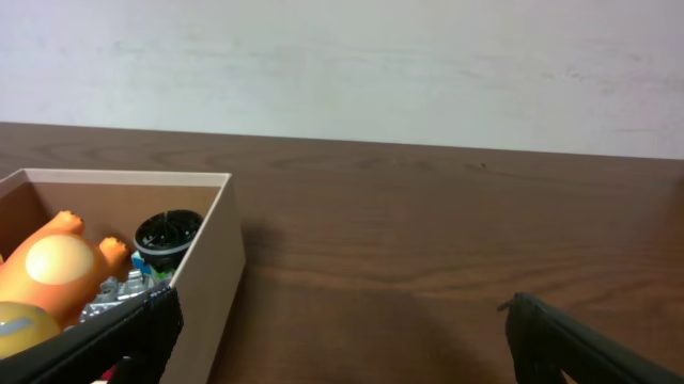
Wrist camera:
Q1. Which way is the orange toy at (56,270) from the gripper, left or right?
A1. left

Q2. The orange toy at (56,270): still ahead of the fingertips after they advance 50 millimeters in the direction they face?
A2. yes

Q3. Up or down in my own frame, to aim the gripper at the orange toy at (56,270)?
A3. down

